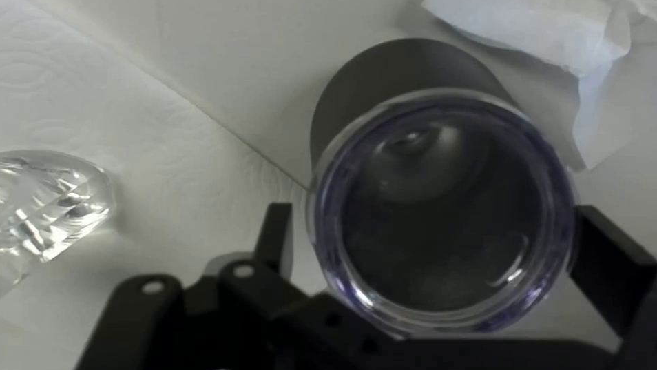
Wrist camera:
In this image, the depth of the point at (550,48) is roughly 228 mm.
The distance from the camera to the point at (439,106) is 154 mm.
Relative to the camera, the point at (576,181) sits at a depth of 281 mm.
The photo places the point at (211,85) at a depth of 258 mm.
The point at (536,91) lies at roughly 254 mm from the camera.
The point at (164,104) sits 260 mm from the camera.
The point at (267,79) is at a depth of 256 mm.
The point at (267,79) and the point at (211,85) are 29 mm apart.
